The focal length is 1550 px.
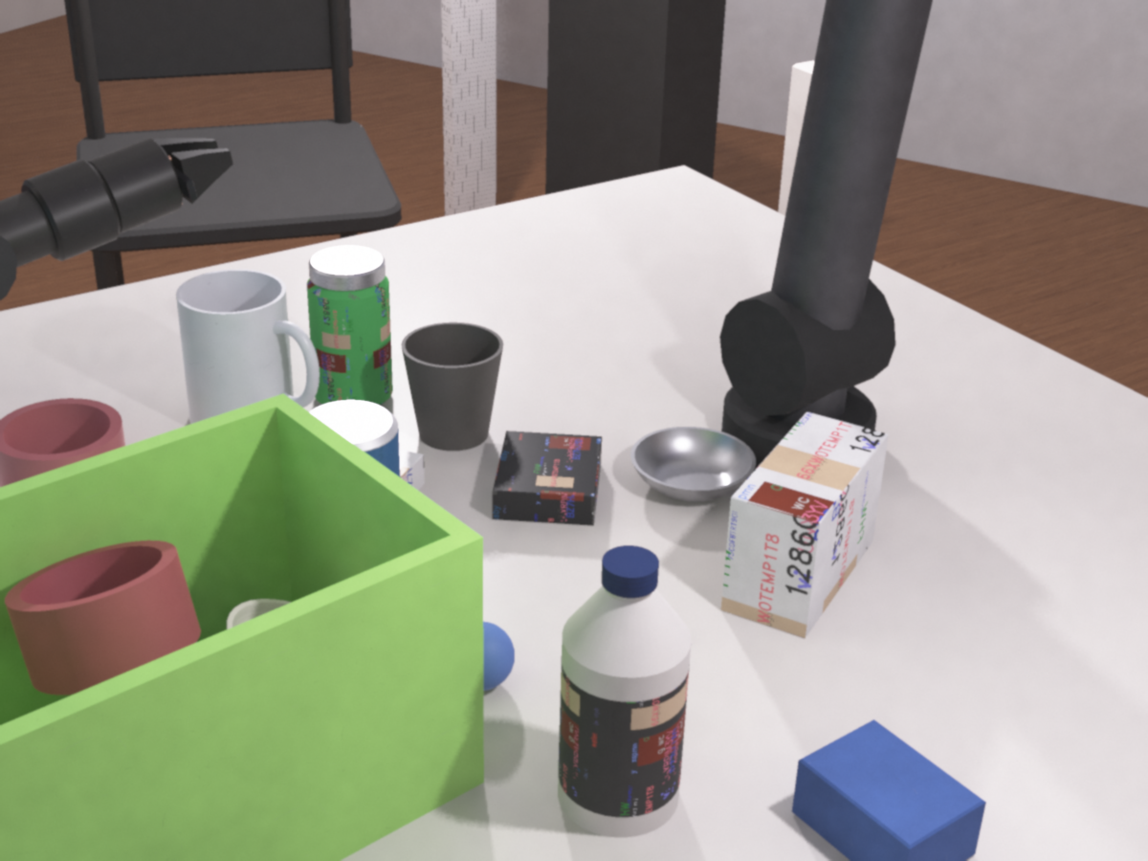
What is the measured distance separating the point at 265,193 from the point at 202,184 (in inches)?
37.07

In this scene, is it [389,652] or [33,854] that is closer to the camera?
[33,854]

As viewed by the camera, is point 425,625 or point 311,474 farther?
point 311,474

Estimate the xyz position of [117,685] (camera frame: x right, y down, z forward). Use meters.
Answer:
(-0.206, 0.115, 0.698)

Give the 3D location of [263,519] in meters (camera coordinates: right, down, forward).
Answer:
(-0.192, 0.055, 0.954)

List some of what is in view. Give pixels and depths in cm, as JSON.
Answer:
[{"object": "bottle", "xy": [623, 701], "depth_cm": 81.1}, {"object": "jar", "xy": [350, 324], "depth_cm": 122.3}]

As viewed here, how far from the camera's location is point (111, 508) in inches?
34.56

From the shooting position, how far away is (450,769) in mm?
869

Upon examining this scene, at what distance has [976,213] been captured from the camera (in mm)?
3450

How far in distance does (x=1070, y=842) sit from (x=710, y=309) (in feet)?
2.315

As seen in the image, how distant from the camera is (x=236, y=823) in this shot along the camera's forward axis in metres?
0.775

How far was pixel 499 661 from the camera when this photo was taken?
944 millimetres

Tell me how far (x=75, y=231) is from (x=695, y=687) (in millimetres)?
608

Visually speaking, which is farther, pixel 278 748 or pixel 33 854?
pixel 278 748

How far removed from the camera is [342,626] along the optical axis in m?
0.768

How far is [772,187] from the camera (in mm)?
3563

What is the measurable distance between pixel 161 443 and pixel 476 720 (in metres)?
0.240

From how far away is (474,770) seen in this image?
0.883 metres
